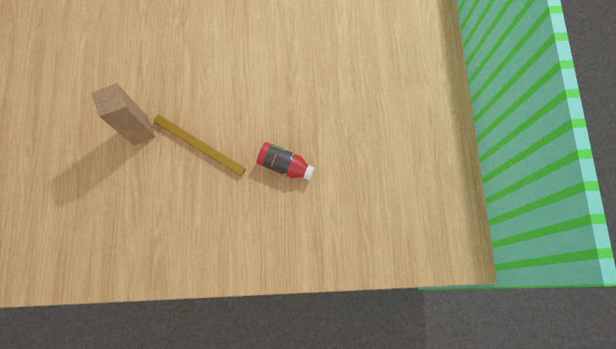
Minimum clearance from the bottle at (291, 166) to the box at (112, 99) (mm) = 244 mm
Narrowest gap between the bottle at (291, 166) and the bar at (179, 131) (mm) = 28 mm
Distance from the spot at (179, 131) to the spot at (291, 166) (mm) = 272 mm
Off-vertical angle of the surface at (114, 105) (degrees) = 90 deg
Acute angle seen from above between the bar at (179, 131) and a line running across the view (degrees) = 32 deg
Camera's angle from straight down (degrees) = 14 deg
